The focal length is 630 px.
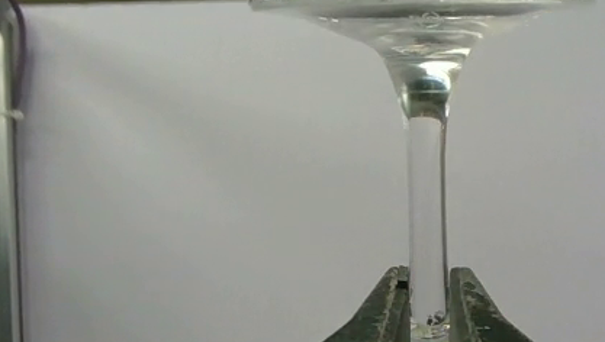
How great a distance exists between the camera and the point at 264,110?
72.6 cm

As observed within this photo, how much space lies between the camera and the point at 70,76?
75.6 cm

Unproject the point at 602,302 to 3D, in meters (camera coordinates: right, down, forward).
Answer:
(0.335, 0.147, 0.648)

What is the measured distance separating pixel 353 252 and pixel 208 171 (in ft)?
0.59

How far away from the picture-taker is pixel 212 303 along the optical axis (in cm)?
69.4

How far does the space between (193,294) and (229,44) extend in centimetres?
28.1

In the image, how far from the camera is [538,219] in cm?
67.3

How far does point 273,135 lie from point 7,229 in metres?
0.29

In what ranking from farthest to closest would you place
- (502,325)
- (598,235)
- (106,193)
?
1. (106,193)
2. (598,235)
3. (502,325)

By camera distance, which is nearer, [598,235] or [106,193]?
[598,235]

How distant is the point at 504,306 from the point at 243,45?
414mm

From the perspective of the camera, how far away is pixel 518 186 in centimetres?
68.3

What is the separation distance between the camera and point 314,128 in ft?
2.35

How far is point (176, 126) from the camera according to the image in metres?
0.73

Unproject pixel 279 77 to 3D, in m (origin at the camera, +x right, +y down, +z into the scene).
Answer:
(-0.022, -0.104, 0.731)

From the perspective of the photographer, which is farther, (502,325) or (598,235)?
(598,235)

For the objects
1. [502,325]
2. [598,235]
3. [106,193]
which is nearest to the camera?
[502,325]

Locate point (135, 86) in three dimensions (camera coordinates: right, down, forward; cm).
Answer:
(-17.7, -9.2, 74.7)

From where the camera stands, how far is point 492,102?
70.5cm

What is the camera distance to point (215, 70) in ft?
2.43

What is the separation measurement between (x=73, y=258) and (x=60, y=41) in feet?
0.79

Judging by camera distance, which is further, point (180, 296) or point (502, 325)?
point (180, 296)

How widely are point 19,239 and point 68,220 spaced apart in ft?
0.17
